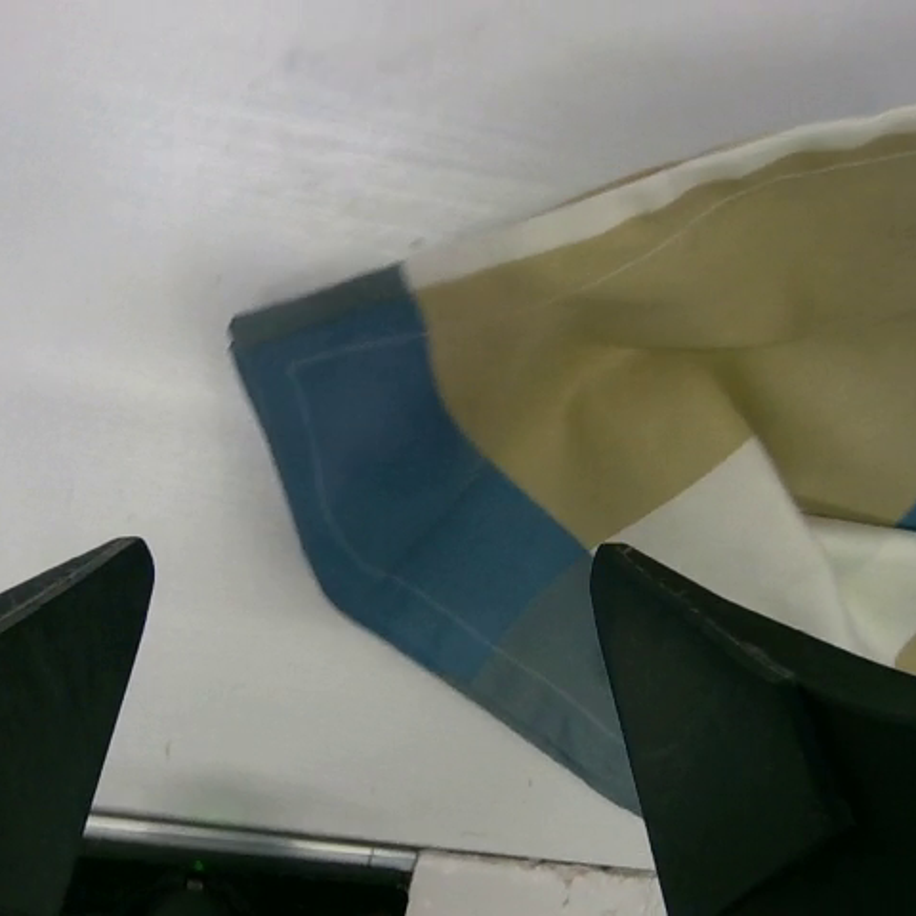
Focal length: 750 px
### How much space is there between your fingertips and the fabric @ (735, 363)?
About 176 millimeters.

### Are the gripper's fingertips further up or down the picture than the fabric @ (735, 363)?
Down.

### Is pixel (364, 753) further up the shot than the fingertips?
No.

